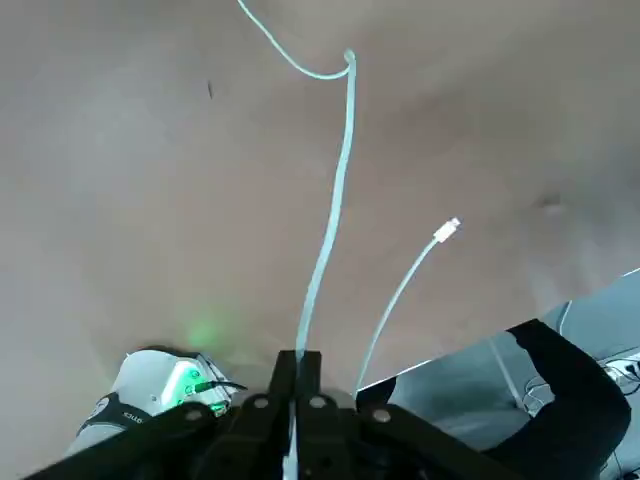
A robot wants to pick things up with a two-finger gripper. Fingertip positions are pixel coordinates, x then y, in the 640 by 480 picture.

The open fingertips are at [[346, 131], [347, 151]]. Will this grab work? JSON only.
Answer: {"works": false, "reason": "too_narrow"}

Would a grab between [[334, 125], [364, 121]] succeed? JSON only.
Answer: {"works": true}

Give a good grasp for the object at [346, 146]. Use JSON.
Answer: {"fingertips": [[336, 123], [362, 125]]}

